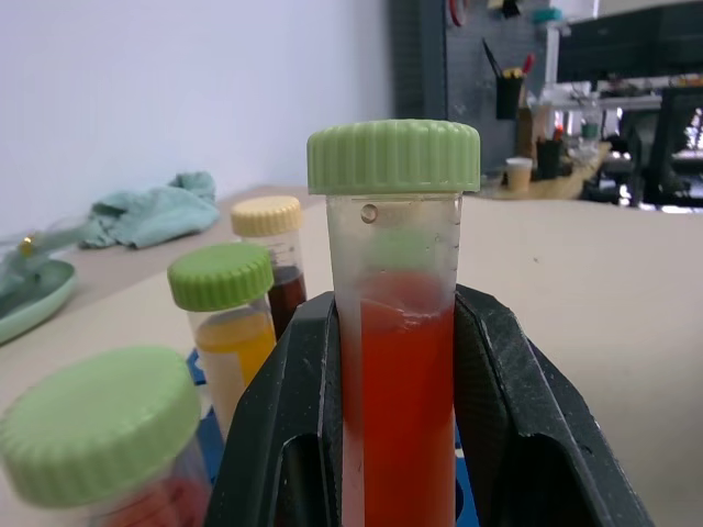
| the pale yellow cap at (271,214) - width | 1.3 inches |
| the green screw cap at (227,275) breadth | 1.3 inches |
| closer to camera (the green screw cap at (227,275) vs the pale yellow cap at (271,214)) | The green screw cap |
| Distance (the pale yellow cap at (271,214), the green screw cap at (227,275)) | 2.7 inches |
